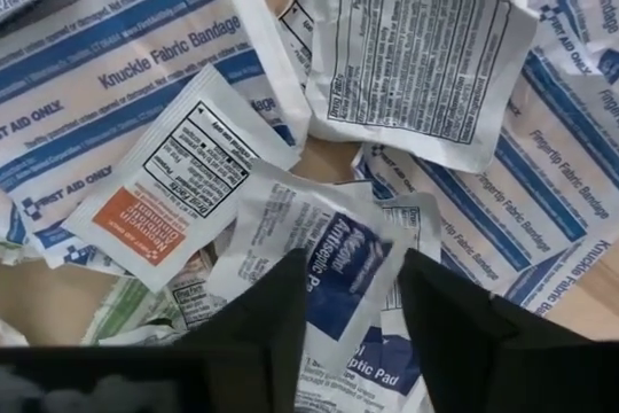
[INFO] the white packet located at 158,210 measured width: 3.3 centimetres
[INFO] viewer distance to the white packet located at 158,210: 10.7 centimetres
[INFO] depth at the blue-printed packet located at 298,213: 10.6 centimetres
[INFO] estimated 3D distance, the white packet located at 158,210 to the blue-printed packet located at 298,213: 4.0 centimetres
